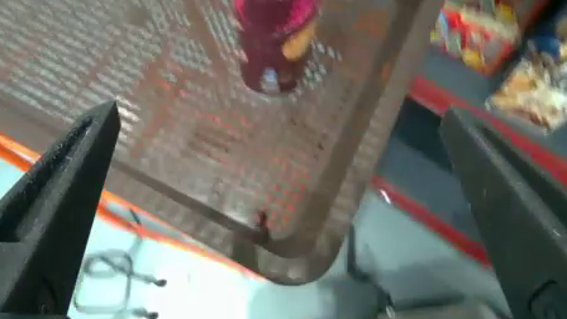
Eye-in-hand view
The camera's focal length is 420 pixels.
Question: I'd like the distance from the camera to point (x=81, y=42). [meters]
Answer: Its depth is about 0.460 meters.

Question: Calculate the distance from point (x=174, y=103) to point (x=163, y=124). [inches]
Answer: I'd say 1.0 inches.

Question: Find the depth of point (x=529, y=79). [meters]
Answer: Depth: 0.665 meters.

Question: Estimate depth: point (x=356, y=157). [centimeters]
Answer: Looks like 33.0 centimeters.

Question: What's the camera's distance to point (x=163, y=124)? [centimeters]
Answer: About 43.5 centimeters.

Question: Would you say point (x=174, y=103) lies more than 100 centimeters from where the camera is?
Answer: No.

